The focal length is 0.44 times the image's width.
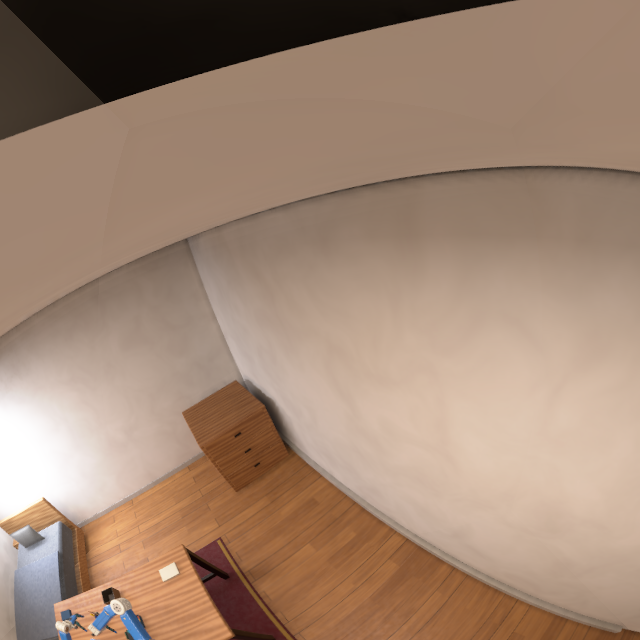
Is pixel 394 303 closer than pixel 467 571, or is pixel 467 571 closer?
pixel 394 303

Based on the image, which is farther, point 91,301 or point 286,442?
point 286,442

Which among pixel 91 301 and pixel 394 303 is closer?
pixel 394 303

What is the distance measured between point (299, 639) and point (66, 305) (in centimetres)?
366.5

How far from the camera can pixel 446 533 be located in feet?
4.68

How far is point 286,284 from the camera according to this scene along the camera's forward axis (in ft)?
5.01

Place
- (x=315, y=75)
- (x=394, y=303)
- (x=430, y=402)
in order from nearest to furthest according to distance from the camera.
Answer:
(x=315, y=75) → (x=394, y=303) → (x=430, y=402)

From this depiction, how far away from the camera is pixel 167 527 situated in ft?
7.51

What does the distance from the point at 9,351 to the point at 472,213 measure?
3.79m

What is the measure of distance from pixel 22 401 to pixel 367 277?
11.929 feet

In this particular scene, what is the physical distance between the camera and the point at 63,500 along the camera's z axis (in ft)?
6.62

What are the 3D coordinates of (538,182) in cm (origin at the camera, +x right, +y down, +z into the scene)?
(49.0, -30.9, 44.7)

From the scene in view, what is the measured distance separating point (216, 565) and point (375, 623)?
155.4cm

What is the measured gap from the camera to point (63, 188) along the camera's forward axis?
0.056 feet

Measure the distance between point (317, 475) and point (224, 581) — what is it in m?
1.53

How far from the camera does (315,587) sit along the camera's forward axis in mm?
1604

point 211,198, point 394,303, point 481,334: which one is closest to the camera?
point 211,198

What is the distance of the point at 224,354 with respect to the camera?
3.33 m

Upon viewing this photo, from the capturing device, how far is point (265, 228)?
142.9 cm

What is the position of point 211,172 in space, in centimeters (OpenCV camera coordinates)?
(-1.9, -2.6, 4.3)

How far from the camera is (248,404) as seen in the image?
2816mm

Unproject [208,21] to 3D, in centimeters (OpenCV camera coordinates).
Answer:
(-2.9, -7.9, 4.0)

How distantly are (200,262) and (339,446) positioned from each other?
2215mm
